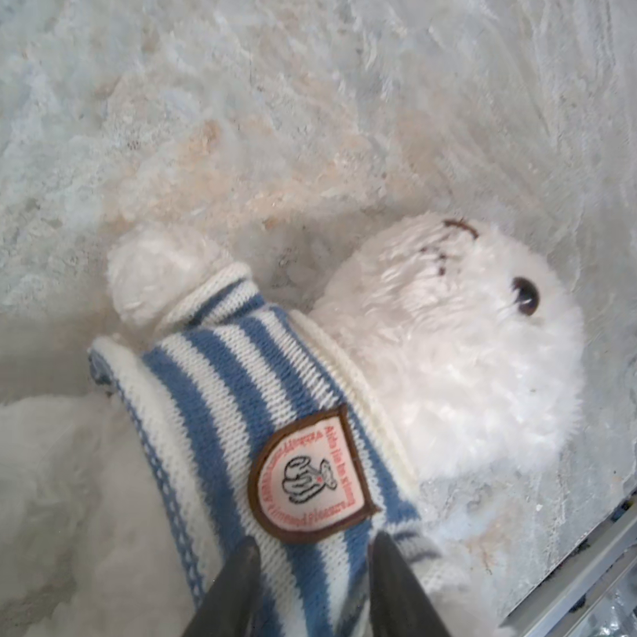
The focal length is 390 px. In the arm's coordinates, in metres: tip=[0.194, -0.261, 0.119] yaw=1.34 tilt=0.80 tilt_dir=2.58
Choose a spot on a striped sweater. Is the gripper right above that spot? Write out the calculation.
Striped sweater: pixel (221, 395)
Going straight down, the gripper lands at: (291, 542)
Offset right in the image ≈ -0.021 m
Offset up in the image ≈ 0.038 m
Image right, in the arm's axes = (cos(yaw), sin(yaw)) = (cos(1.34), sin(1.34)) = (0.229, 0.973)
Image up, in the arm's axes = (-sin(yaw), cos(yaw)) = (-0.973, 0.229)
Move = offset right × image right + offset up × image up = -0.021 × (0.229, 0.973) + 0.038 × (-0.973, 0.229) = (-0.042, -0.012) m
Goal = tip + move = (0.194, -0.261) + (-0.042, -0.012) = (0.152, -0.273) m
Length of the move = √((-0.042)² + (-0.012)²) = 0.044 m
Lined up (within 0.02 m)? 0.044 ≥ 0.02, so no
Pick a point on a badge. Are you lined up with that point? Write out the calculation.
Badge: pixel (310, 481)
Going straight down, the gripper lands at: (291, 542)
Offset right in the image ≈ 0.005 m
Offset up in the image ≈ 0.014 m
Image right, in the arm's axes = (cos(yaw), sin(yaw)) = (cos(1.34), sin(1.34)) = (0.229, 0.973)
Image up, in the arm's axes = (-sin(yaw), cos(yaw)) = (-0.973, 0.229)
Move = offset right × image right + offset up × image up = 0.005 × (0.229, 0.973) + 0.014 × (-0.973, 0.229) = (-0.012, 0.008) m
Goal = tip + move = (0.194, -0.261) + (-0.012, 0.008) = (0.182, -0.253) m
Length of the move = √((-0.012)² + 0.008²) = 0.014 m
Lined up (within 0.02 m)? 0.014 < 0.02, so yes
